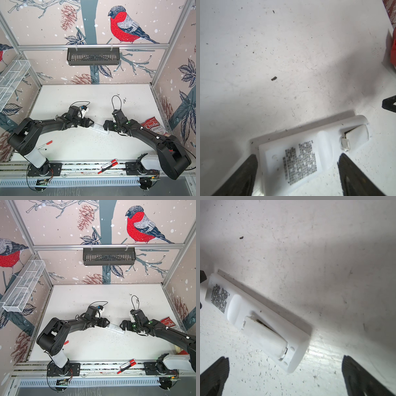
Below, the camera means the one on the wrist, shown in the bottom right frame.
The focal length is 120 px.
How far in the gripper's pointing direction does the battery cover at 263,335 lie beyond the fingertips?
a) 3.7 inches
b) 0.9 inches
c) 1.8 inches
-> c
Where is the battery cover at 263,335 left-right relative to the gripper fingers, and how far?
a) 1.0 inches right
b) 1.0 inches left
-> b
